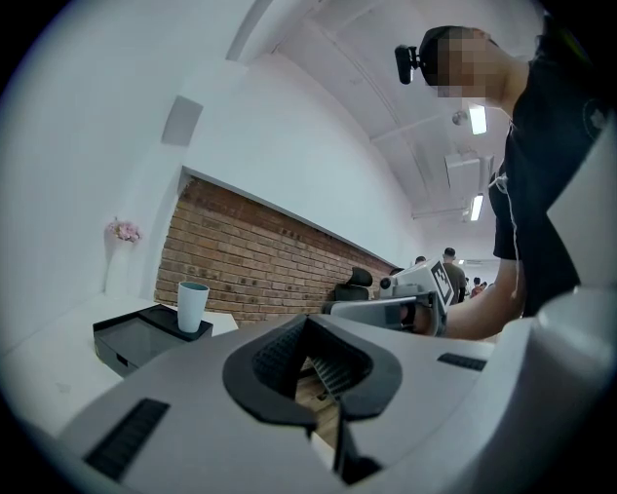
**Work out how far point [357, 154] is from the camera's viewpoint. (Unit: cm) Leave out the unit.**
149.7

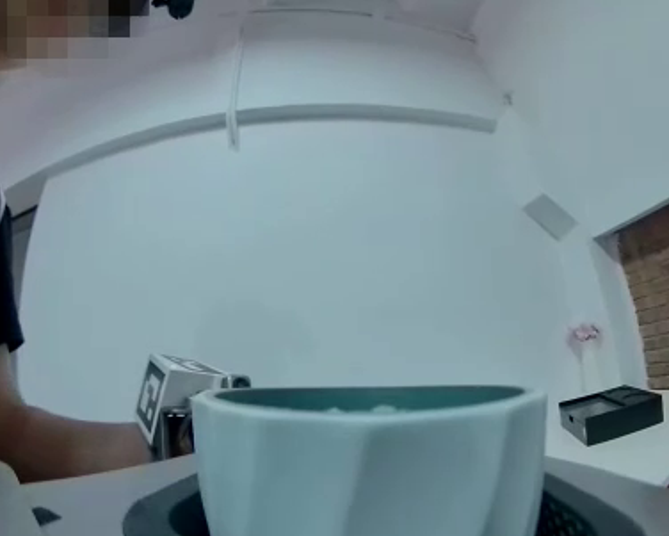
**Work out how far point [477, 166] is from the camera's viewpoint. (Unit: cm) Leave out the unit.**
108.7

